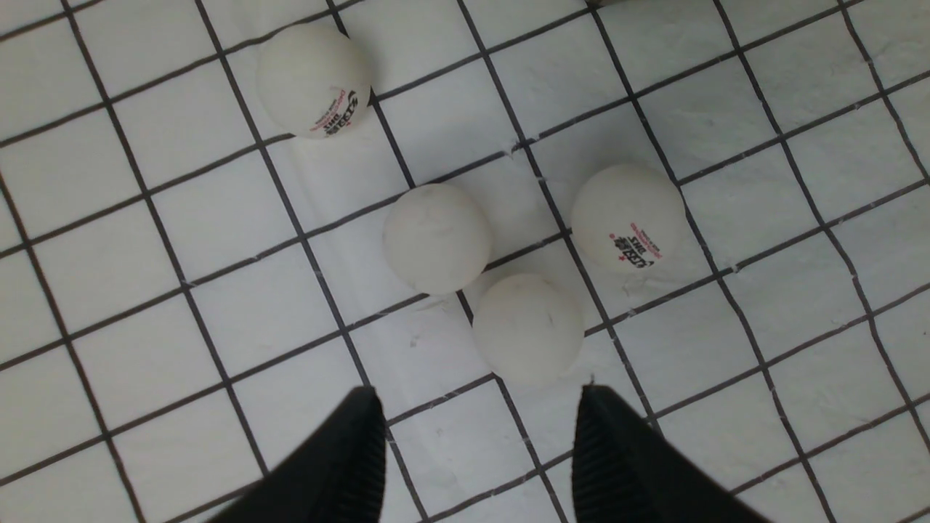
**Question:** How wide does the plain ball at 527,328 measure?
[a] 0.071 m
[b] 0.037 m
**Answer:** [b] 0.037 m

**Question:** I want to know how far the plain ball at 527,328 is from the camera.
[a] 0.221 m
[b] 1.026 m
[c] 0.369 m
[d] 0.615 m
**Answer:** [a] 0.221 m

